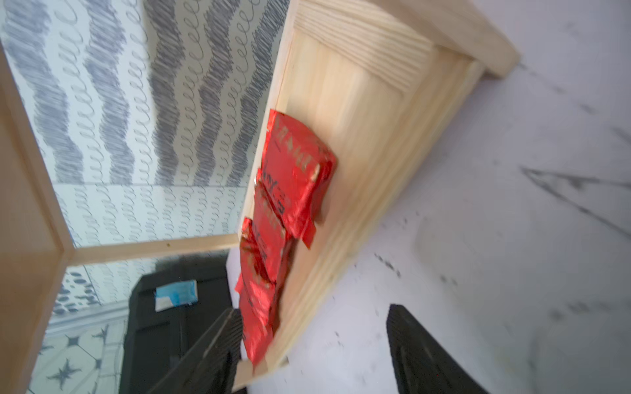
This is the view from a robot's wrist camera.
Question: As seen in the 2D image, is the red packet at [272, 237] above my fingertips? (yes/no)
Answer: Yes

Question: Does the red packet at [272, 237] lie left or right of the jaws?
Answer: left

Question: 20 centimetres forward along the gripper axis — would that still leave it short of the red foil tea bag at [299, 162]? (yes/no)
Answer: No

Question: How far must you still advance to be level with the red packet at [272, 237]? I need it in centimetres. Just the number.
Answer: 7.7

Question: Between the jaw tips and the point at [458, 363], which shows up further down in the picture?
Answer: The point at [458, 363]

